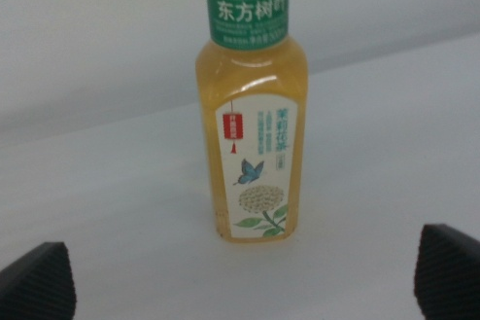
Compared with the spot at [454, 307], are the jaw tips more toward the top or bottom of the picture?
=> Top
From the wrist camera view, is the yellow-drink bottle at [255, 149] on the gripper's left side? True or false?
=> False
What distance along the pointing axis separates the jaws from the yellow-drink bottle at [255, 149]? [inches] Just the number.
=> 5.3
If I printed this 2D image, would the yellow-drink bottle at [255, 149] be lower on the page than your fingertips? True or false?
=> False
